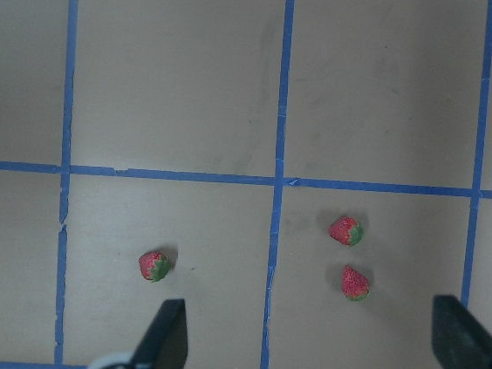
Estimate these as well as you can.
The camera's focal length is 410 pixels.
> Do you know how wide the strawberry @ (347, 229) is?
Approximately 3.4 cm.
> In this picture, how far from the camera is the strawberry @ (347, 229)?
Approximately 45.5 cm.
